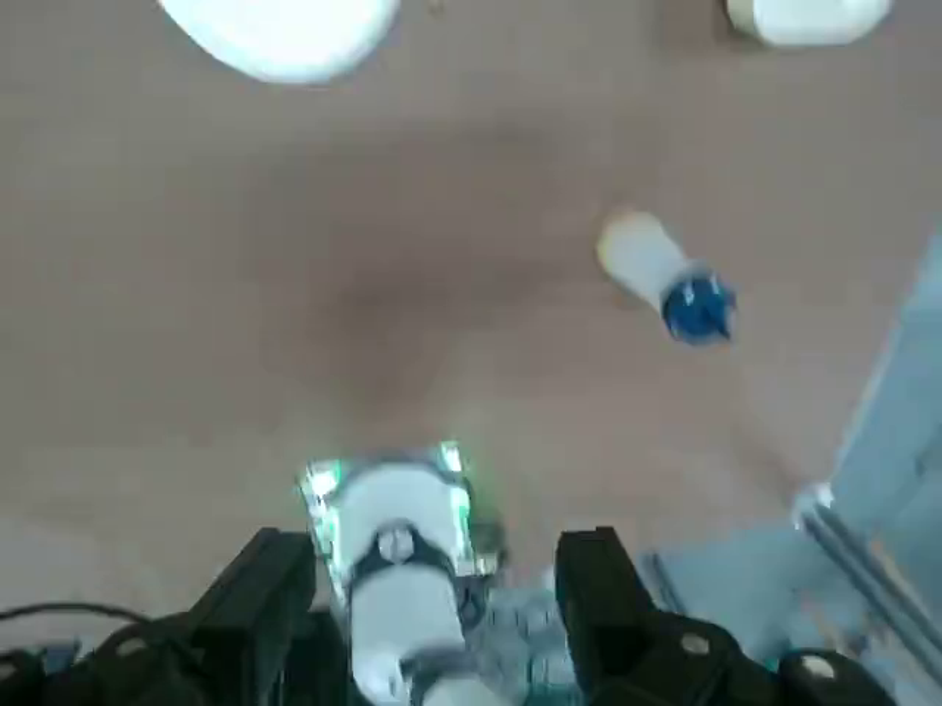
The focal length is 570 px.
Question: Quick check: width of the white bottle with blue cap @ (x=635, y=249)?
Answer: 54 mm.

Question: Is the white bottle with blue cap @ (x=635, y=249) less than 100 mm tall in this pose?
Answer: No.

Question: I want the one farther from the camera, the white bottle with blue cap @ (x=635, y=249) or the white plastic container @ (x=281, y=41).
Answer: The white bottle with blue cap.

